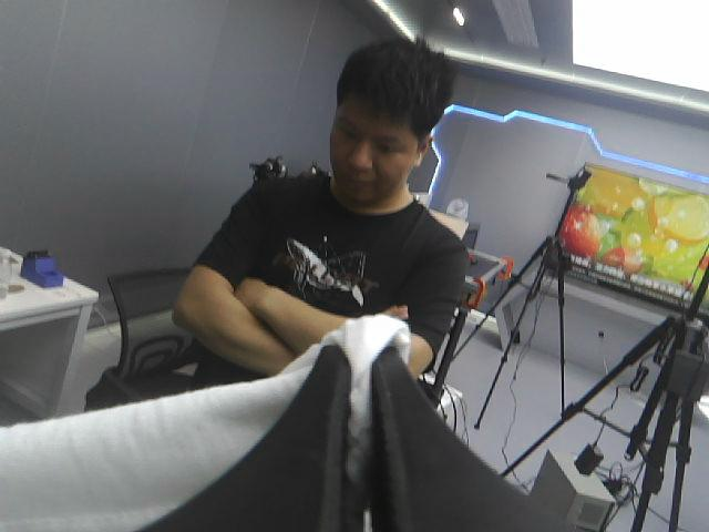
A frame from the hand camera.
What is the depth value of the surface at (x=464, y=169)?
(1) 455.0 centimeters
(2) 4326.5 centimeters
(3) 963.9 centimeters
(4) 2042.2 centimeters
1
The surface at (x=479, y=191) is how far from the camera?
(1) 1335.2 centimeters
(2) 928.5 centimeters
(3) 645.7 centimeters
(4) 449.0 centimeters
4
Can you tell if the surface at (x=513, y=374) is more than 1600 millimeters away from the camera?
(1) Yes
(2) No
1
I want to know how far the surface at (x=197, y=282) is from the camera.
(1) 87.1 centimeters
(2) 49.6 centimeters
1
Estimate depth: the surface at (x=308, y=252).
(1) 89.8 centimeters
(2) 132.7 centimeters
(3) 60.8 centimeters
1
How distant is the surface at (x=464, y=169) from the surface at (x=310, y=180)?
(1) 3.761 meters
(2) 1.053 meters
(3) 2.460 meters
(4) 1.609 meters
1
